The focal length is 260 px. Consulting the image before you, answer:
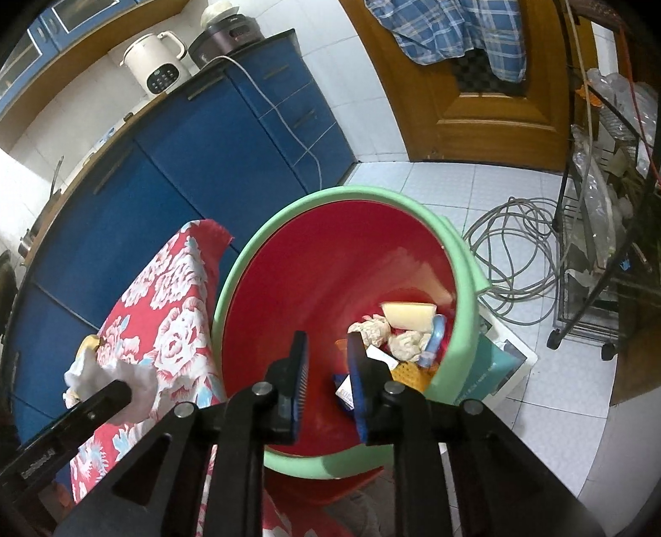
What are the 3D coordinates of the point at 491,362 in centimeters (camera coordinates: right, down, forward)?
(23.5, 13.5, 30.4)

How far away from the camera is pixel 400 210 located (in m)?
0.209

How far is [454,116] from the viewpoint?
78.6 cm

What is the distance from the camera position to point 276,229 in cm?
27.6

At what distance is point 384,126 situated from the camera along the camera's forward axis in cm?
102.0

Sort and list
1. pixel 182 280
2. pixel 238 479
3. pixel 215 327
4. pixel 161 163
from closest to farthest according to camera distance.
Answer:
pixel 238 479, pixel 215 327, pixel 182 280, pixel 161 163

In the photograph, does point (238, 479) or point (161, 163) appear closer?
point (238, 479)

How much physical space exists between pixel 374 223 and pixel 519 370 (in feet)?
0.979

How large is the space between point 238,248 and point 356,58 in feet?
2.870

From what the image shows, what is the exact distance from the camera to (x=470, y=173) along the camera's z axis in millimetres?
908

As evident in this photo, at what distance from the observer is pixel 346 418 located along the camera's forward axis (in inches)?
12.31

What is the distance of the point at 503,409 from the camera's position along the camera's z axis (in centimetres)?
43.9

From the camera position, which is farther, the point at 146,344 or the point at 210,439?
the point at 146,344

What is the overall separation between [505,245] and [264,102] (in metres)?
0.957

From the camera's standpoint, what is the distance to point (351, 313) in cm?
39.9

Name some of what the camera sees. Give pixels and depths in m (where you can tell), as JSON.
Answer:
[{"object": "wire rack", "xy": [588, 307]}, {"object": "coiled hose", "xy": [515, 255], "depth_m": 0.645}, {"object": "yellow sponge", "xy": [407, 316], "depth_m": 0.363}, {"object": "kettle", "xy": [156, 64]}]

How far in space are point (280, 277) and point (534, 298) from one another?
680 mm

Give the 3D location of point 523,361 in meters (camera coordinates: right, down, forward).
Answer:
(0.281, 0.133, 0.279)
